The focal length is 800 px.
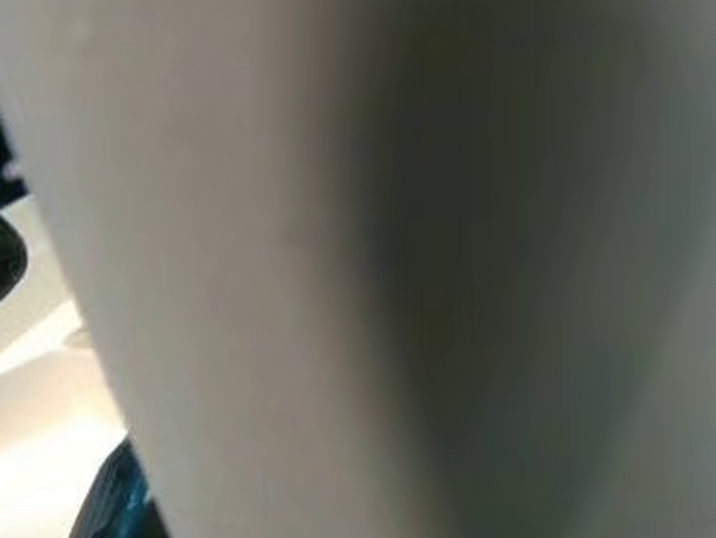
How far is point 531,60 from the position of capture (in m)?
0.040

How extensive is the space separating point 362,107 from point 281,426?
0.022 metres

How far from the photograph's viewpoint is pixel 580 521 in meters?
0.056

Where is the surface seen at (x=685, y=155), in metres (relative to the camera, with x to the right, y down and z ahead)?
(0.019, -0.007, 0.045)

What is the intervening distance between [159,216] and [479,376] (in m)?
0.022

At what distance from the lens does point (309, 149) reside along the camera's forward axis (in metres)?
0.042

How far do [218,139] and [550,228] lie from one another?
1.9cm

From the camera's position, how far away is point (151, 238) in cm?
4.9

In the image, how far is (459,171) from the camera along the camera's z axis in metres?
0.043

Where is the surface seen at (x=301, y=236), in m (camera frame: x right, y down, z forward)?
(-0.003, -0.002, 0.045)

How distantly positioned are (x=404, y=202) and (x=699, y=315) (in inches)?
0.86

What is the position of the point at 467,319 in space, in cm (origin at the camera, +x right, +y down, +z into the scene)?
(0.6, 0.3, 4.7)

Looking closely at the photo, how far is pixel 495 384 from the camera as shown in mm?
50

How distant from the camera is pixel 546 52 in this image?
0.132 ft

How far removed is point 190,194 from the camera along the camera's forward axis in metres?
0.045

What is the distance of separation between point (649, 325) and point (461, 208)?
1.5cm

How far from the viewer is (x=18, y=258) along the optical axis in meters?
0.107
